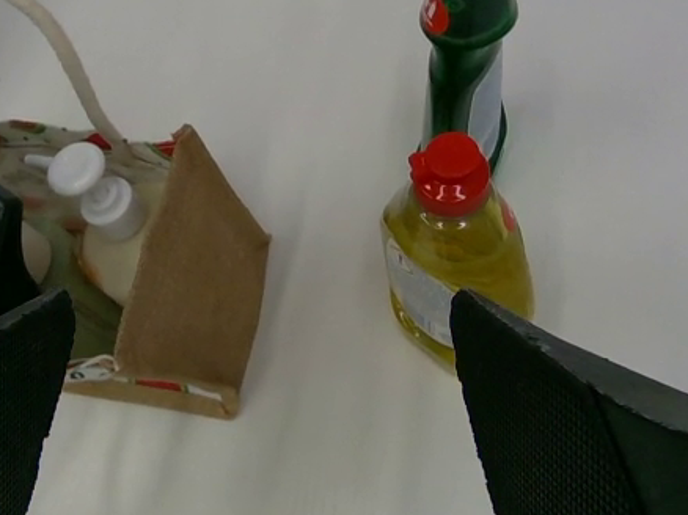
Can you tell how far the bottle @ (468,10) is from the camera?

31.0 centimetres

The red cap @ (451,175) width?

2.9 centimetres

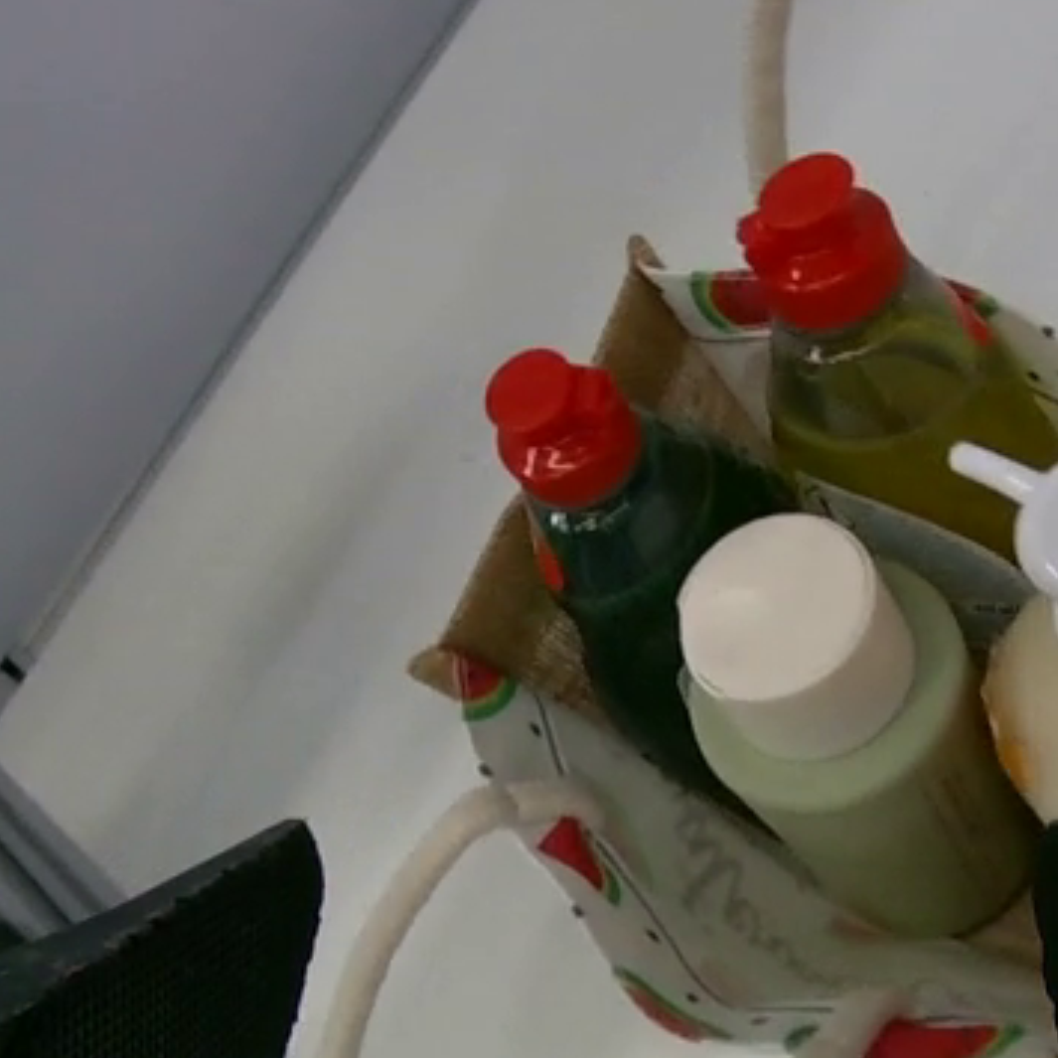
Can you tell how far the red cap @ (824,242) is from the camera?

22.8 centimetres

